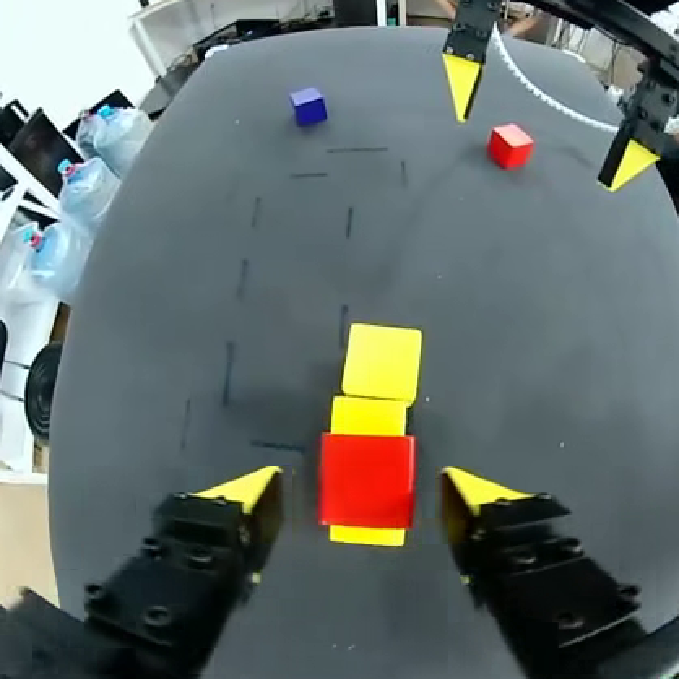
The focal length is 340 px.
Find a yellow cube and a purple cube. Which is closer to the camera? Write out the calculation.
Yellow cube: pixel (382, 361), depth ~ 14.2 cm
Purple cube: pixel (309, 104), depth ~ 28.9 cm
Comparison: 14.2 < 28.9
Answer: yellow cube
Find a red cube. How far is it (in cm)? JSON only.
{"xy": [509, 142], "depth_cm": 24.8}
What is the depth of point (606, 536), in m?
0.178
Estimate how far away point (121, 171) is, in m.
1.106
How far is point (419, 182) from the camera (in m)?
0.275
